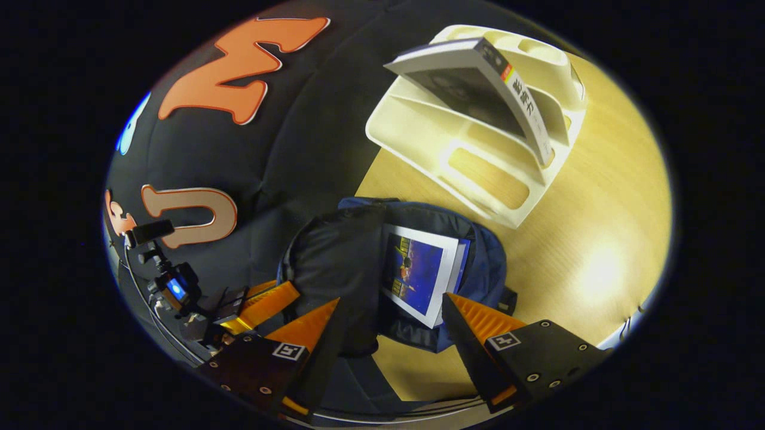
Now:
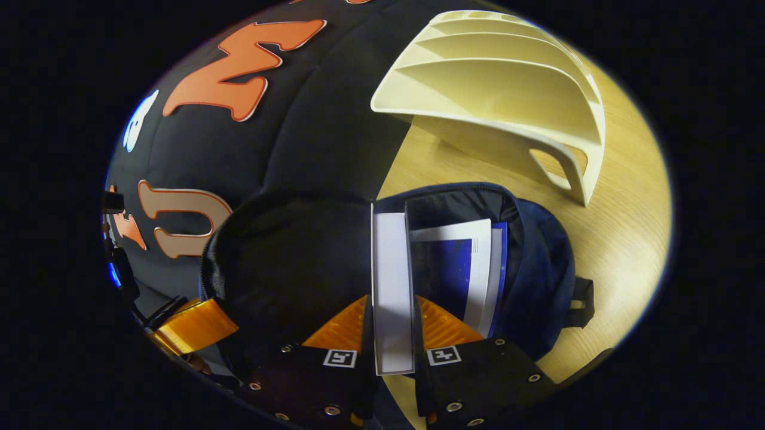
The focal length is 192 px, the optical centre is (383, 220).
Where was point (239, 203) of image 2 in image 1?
[241, 197]
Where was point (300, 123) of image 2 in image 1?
[297, 125]
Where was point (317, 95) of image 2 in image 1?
[313, 99]
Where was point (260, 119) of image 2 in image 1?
[260, 122]
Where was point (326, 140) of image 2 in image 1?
[319, 140]
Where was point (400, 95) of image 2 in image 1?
[389, 123]
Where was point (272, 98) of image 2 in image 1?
[272, 102]
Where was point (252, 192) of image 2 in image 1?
[252, 186]
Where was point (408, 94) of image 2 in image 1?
[396, 121]
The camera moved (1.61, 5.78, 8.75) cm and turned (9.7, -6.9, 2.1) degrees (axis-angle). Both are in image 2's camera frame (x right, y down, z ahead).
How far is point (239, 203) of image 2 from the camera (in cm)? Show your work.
Match in image 1: (241, 197)
Lens distortion: too large to triangulate
Estimated depth: about 35.4 cm
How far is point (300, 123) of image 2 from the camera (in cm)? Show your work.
Match in image 1: (297, 125)
Lens distortion: too large to triangulate
Estimated depth: about 33.0 cm
